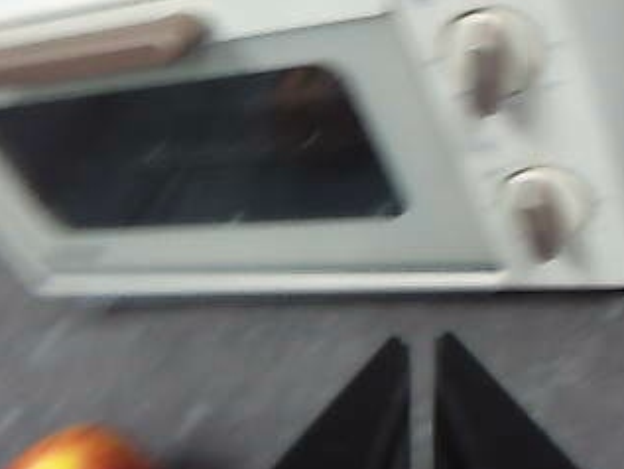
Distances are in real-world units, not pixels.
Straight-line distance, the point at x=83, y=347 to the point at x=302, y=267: 0.16 m.
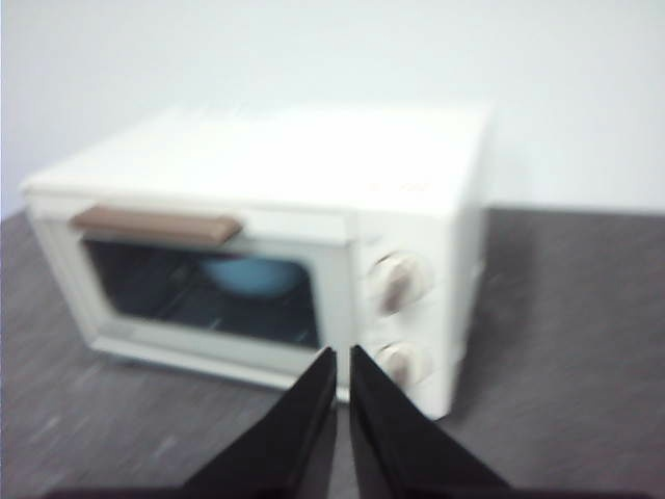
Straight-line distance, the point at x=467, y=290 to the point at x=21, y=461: 0.40 m.
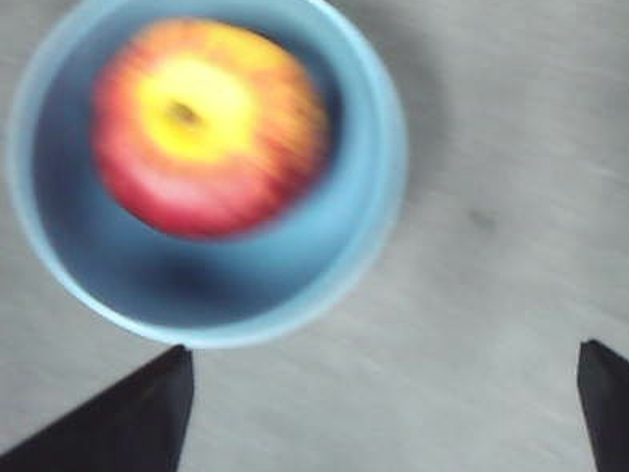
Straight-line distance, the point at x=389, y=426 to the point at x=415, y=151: 0.10 m.
